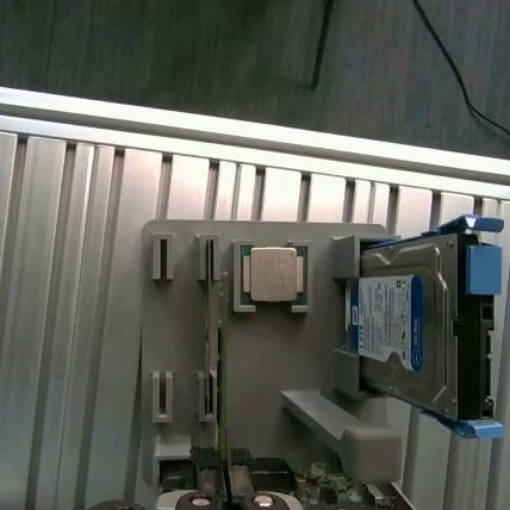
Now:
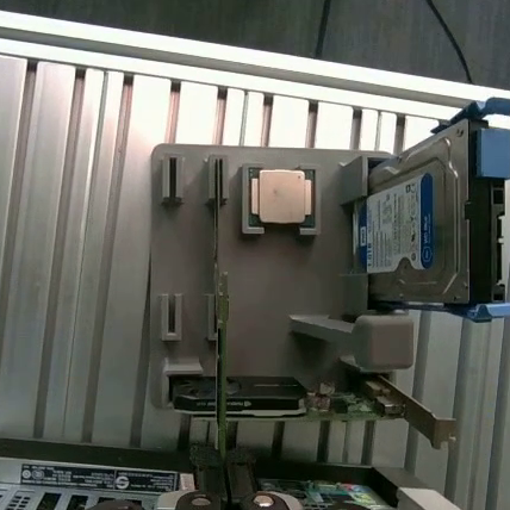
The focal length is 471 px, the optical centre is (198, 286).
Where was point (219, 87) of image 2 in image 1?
[211, 160]
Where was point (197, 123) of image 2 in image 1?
[189, 195]
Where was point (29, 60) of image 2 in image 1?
[19, 135]
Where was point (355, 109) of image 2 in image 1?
[348, 179]
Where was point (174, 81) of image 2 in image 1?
[165, 154]
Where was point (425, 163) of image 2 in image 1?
[416, 265]
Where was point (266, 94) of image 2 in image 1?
[258, 166]
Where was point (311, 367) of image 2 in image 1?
[302, 442]
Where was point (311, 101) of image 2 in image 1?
[304, 173]
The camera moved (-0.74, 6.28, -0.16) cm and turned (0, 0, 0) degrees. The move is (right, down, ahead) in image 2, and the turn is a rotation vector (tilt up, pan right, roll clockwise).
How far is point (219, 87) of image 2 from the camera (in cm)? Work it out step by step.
Same point in image 1: (211, 160)
Lens distortion: small
Corrected for the turn = (211, 160) rotated by (0, 0, 0) degrees = (211, 160)
Disparity in y = 160 − 87 = 73 px
Pixels from centre = 160 − 286 = -126 px
Depth = (focal length × move down − pixels from centre × move ahead) ÷ disparity = (471 × 6.28 − (-126) × (-0.16)) ÷ 73 = (2957.88 − 20.16) ÷ 73 = 2937.72 ÷ 73 = 40.2 cm
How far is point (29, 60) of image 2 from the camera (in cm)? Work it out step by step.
Same point in image 1: (19, 135)
Lens distortion: small
Corrected for the turn = (19, 135) rotated by (0, 0, 0) degrees = (19, 135)
Disparity in y = 135 − 60 = 75 px
Pixels from centre = 135 − 286 = -151 px
Depth = (focal length × move down − pixels from centre × move ahead) ÷ disparity = (471 × 6.28 − (-151) × (-0.16)) ÷ 75 = (2957.88 − 24.16) ÷ 75 = 2933.72 ÷ 75 = 39.1 cm
